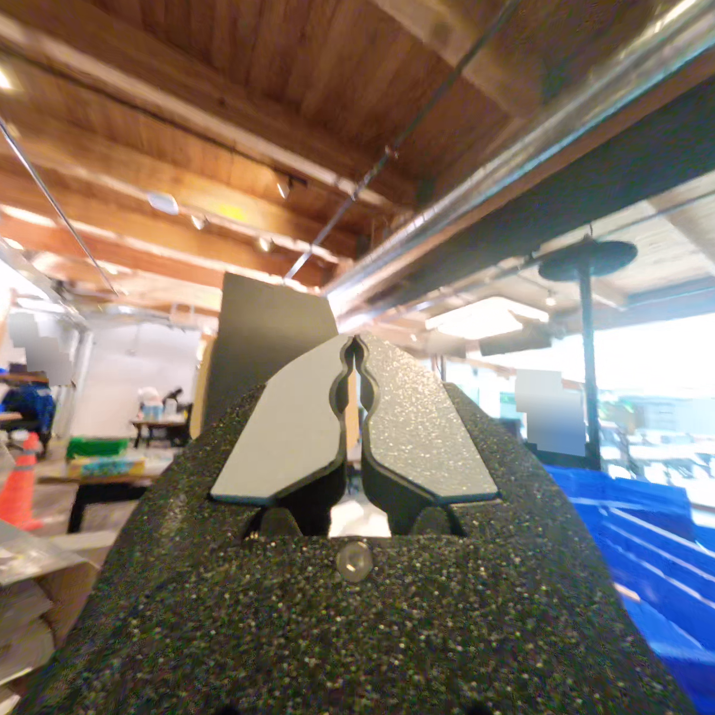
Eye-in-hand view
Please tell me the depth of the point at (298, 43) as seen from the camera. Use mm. 1981
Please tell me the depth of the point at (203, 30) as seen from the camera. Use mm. 1964
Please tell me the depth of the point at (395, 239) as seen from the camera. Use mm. 2877
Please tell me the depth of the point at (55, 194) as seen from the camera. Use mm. 3546
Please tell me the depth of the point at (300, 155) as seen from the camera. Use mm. 2468
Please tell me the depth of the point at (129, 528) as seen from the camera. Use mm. 58
